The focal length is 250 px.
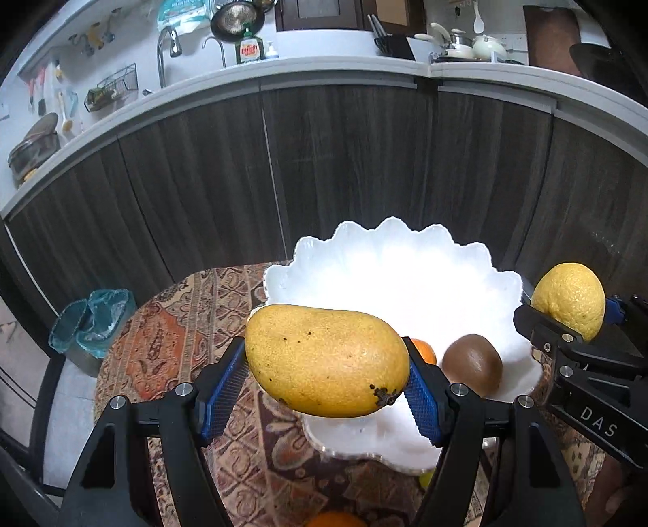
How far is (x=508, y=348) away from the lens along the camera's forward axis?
0.191 metres

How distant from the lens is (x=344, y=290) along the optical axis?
303 millimetres

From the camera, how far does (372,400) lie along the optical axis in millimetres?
79

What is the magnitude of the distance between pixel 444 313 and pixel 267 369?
24.3cm

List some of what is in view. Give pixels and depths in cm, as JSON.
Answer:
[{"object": "white scalloped bowl", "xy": [405, 267], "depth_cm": 30.9}, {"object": "yellow mango", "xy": [327, 360], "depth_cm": 8.6}, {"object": "patterned worktop", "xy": [177, 324], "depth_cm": 28.7}, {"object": "brown kiwi", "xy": [472, 363], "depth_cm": 17.0}]

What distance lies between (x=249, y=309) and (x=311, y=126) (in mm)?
463

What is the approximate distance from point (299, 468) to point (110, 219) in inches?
31.56

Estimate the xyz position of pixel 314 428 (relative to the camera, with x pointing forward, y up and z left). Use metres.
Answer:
(0.145, -0.103, 0.005)

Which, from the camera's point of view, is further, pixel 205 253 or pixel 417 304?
pixel 205 253

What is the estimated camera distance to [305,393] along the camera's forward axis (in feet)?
0.273

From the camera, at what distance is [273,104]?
0.474 metres

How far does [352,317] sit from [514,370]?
0.191 meters

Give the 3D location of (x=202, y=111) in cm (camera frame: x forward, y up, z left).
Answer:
(44.5, 38.6, 28.0)

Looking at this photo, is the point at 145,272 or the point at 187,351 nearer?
the point at 187,351

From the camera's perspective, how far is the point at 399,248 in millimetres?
311

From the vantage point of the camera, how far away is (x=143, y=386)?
0.214m

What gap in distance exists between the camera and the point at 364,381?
0.081 m

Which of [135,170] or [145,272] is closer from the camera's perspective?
[135,170]
